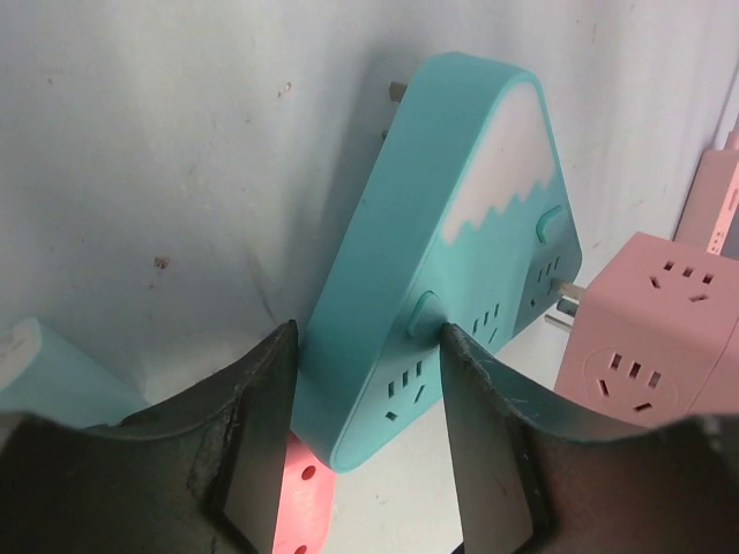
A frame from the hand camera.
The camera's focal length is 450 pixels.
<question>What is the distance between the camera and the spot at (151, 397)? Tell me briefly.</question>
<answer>Approximately 13.2 cm.</answer>
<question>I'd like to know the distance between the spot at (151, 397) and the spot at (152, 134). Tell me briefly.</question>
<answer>approx 7.4 cm</answer>
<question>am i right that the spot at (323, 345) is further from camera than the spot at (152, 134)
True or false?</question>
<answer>True</answer>
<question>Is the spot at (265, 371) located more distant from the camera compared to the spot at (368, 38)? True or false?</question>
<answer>False</answer>
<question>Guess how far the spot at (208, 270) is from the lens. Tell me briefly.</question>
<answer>Around 13.2 cm.</answer>
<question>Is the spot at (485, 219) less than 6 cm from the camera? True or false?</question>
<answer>False</answer>
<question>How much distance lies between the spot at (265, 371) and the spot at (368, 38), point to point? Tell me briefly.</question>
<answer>Straight line: 10.9 cm.</answer>
